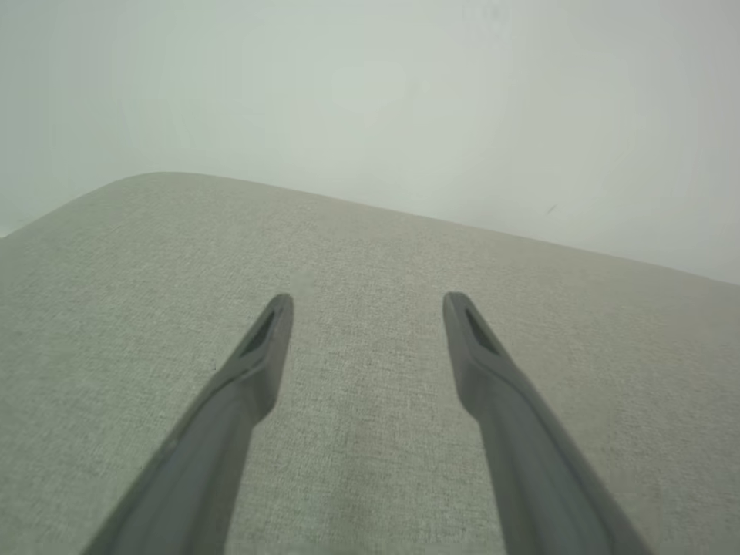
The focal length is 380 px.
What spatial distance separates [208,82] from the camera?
57.0cm

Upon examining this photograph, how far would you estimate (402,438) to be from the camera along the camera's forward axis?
198 millimetres

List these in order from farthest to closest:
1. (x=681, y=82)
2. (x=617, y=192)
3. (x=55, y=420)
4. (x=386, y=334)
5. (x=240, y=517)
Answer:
(x=617, y=192) > (x=681, y=82) > (x=386, y=334) > (x=55, y=420) > (x=240, y=517)

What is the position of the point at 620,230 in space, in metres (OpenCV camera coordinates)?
(0.428, -0.081, 0.640)

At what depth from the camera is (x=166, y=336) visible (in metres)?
0.227

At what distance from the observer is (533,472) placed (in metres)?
0.060

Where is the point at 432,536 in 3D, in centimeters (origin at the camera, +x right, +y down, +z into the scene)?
(2.9, 11.9, 16.5)

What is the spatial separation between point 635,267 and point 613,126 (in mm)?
245

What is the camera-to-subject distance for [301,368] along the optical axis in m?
0.223

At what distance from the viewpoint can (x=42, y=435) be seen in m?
0.171

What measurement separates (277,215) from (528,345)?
268 mm

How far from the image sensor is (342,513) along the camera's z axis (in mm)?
166

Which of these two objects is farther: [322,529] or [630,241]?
[630,241]

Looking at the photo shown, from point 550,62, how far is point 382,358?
1.701 feet

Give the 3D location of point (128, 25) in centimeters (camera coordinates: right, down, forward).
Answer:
(-34.8, -36.4, 53.1)

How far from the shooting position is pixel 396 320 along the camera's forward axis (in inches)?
10.69

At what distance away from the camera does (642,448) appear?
22.0cm

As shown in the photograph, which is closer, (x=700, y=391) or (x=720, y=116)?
(x=700, y=391)

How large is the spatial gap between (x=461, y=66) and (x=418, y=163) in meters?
0.145

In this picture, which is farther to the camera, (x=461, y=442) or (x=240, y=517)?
(x=461, y=442)

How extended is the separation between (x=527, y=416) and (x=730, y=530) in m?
0.237

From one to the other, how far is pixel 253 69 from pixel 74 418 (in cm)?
53.8

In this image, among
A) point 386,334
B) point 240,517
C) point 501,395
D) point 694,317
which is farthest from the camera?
point 694,317
